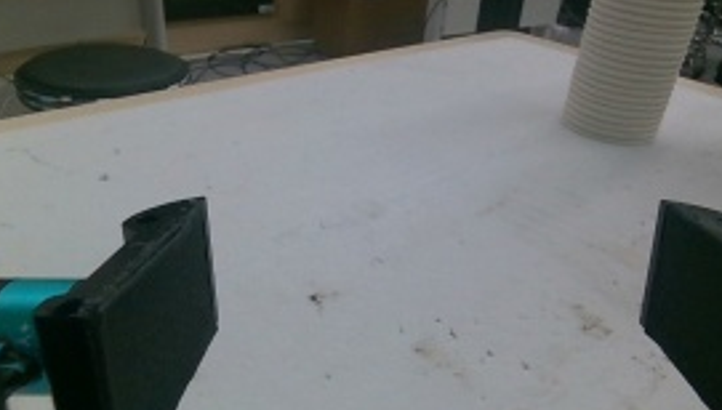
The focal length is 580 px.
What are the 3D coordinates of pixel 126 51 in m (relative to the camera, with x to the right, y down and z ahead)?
(-0.494, -0.323, 1.246)

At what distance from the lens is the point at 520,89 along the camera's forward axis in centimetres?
51.5

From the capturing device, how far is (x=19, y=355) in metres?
0.073

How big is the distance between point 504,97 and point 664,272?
412 millimetres

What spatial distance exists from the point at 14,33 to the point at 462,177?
175.9 cm

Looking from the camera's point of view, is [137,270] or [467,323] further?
[467,323]

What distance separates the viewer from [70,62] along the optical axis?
3.799 feet

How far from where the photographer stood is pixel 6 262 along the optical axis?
253mm

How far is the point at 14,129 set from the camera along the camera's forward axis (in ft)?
1.221

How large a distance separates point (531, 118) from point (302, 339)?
11.97 inches

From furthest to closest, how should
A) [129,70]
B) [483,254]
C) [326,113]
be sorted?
[129,70] → [326,113] → [483,254]

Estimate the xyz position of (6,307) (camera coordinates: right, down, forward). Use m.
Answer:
(-0.047, 0.014, 0.077)

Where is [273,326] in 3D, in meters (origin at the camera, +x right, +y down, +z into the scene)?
(-0.034, 0.048, 0.227)

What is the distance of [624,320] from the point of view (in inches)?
9.59

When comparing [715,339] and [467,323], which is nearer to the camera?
[715,339]

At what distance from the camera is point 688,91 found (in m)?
0.554

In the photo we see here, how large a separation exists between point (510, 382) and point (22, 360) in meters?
0.173

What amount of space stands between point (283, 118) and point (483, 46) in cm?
31.2

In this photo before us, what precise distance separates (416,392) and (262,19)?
2.804 metres

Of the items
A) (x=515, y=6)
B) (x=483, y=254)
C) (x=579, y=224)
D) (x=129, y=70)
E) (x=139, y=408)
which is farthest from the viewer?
(x=515, y=6)

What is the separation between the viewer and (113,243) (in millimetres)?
270

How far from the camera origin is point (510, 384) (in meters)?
0.207

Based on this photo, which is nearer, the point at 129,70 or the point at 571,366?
the point at 571,366
